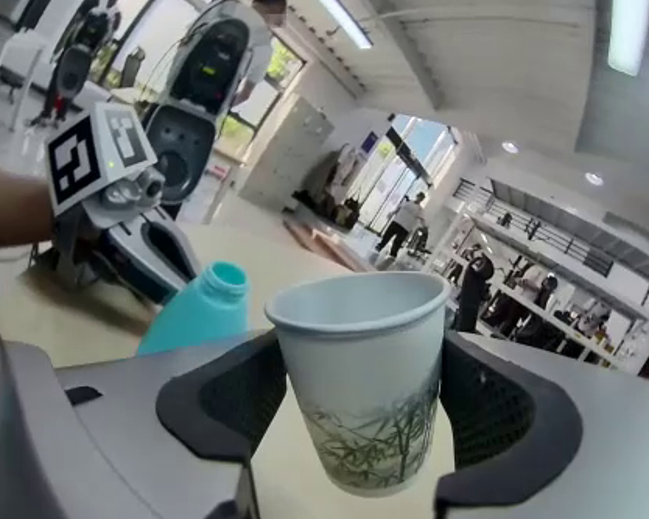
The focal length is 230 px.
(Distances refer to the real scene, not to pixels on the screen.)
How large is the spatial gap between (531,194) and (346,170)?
11.714 ft

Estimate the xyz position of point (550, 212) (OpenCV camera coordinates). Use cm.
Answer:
(204.8, -35.2, 154.5)

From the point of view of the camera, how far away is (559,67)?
3.088 ft

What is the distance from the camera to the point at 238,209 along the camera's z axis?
3434 mm

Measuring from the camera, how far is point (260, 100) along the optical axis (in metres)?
3.544

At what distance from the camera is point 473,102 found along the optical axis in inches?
87.12

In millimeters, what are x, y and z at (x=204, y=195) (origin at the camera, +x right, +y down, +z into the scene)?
(-1721, -851, 3138)

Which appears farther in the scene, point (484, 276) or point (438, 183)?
point (438, 183)

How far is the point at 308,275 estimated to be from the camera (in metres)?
0.557

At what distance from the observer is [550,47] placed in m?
0.850

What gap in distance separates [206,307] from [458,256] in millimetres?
2158

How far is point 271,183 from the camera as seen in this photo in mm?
3940

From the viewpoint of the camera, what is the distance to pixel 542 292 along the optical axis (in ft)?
6.278

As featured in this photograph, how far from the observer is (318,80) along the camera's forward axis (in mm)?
3489

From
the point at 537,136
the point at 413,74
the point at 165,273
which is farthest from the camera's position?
the point at 413,74

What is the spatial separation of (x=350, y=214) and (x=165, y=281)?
5228mm

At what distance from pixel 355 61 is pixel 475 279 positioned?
3827 mm

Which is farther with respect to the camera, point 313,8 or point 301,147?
point 301,147

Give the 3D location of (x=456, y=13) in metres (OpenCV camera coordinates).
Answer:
(1.094, -2.117, 1.159)

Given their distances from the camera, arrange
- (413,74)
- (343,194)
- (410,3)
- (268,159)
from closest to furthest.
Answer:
(410,3)
(413,74)
(268,159)
(343,194)

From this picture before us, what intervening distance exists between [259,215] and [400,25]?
3199mm

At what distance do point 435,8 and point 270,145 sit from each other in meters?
2.967
